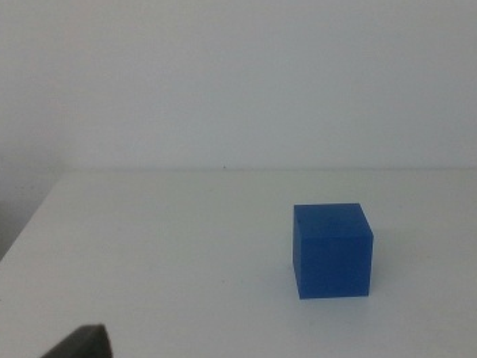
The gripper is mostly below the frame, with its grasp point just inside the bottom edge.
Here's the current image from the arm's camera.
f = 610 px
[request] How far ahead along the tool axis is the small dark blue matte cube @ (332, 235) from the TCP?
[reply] 10.8 in.
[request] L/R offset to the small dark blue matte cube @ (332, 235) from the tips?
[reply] Right by 1.1 in.
